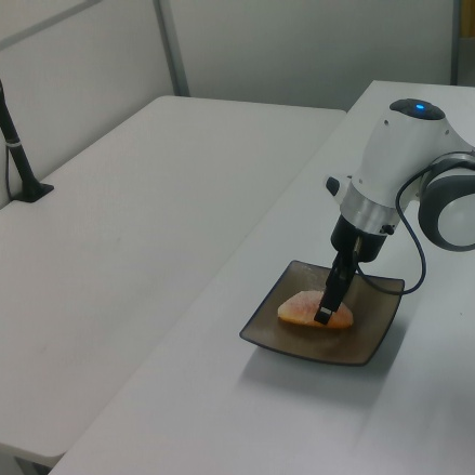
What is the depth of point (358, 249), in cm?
92.6
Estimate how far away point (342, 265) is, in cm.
94.2
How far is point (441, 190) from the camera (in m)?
0.791
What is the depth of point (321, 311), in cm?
97.2
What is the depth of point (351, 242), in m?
0.923
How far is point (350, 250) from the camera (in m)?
0.929
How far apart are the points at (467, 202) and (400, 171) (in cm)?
11.0
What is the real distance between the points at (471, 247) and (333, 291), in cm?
21.6
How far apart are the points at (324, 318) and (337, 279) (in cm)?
8.4
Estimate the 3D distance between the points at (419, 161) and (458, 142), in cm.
5.9
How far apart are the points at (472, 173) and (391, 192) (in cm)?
11.6
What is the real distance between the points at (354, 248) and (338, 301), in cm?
7.9
